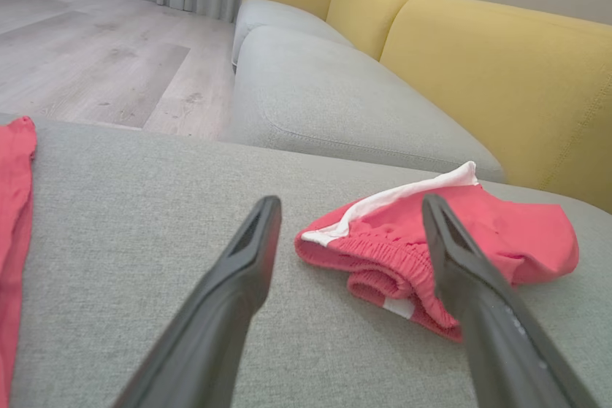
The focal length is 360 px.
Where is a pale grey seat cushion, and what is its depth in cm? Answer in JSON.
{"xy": [324, 104], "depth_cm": 69.6}
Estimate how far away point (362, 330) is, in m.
0.220
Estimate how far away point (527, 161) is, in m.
0.796
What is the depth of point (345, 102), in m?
0.734
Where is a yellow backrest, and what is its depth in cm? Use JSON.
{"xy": [568, 91], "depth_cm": 73.0}
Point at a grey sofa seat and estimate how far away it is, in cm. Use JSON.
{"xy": [146, 195], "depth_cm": 26.9}
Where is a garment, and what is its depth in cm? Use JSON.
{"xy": [366, 239], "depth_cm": 22.7}
